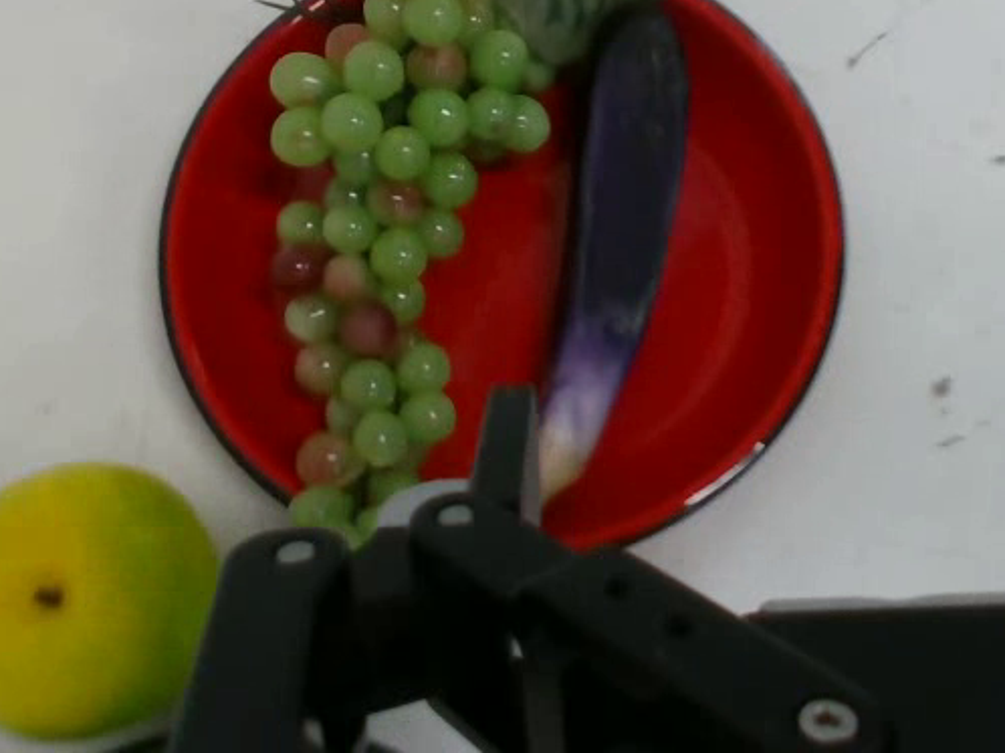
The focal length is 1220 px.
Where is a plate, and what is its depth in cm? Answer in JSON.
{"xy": [745, 309], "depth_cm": 46.1}
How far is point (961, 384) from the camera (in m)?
0.452
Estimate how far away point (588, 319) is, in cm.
41.6
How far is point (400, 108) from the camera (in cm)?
41.9
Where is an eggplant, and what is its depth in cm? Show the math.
Pixel: (632, 162)
Edges: (586, 462), (655, 7)
Apparent size = √((655 - 586)² + (462 - 7)²) = 460 px
Real size ≈ 17.2 cm
Distance from the camera = focal length × real size / apparent size = 1220 × 17.2 / 460 = 45.6 cm
